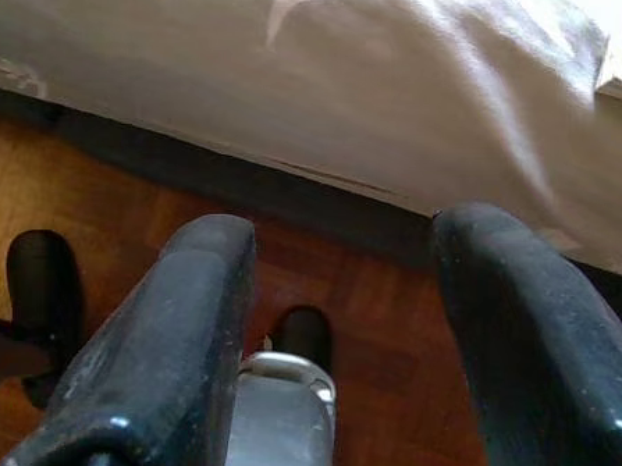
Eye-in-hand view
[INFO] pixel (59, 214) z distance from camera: 707 millimetres
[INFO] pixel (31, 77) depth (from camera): 338 millimetres
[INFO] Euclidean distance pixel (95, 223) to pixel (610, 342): 713 millimetres
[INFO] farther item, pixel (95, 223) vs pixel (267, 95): pixel (95, 223)
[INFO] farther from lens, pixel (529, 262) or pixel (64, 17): pixel (64, 17)
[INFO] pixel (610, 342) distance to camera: 62 millimetres
